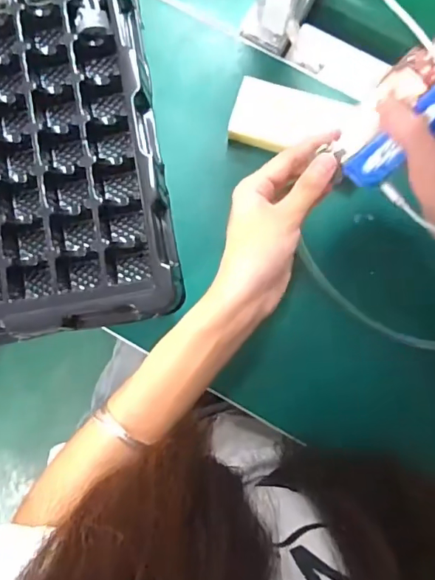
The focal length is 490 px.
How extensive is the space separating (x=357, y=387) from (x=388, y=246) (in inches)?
5.04

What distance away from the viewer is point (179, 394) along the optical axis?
0.34 metres

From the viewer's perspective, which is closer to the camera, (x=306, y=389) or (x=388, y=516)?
(x=388, y=516)

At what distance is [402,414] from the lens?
1.440ft

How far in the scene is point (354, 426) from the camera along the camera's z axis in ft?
1.47

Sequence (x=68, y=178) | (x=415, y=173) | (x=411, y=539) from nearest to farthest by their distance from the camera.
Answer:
(x=411, y=539) < (x=415, y=173) < (x=68, y=178)

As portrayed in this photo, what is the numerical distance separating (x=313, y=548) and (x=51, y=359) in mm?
1078

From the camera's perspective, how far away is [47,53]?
14.44 inches

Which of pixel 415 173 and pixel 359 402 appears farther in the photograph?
pixel 359 402

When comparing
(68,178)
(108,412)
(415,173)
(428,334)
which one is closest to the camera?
(415,173)

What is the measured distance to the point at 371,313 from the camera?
0.43 m

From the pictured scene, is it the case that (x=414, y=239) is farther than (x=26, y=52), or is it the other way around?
(x=414, y=239)

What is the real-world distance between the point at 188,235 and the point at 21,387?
3.044 ft

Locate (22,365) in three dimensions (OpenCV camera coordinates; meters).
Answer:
(-0.493, 0.189, 1.205)

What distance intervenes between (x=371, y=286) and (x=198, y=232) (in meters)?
0.17

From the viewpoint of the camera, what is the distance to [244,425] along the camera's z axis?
50.8 centimetres

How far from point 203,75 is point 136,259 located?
19.9 cm

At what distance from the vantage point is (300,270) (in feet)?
1.45

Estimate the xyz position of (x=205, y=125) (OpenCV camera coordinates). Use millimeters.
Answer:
(-12, -158, 458)

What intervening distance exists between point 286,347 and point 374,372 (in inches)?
3.05

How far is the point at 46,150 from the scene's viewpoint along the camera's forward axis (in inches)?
14.69

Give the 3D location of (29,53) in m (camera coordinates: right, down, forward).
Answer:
(-0.146, -0.184, 0.363)

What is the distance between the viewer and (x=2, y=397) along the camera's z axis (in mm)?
1179
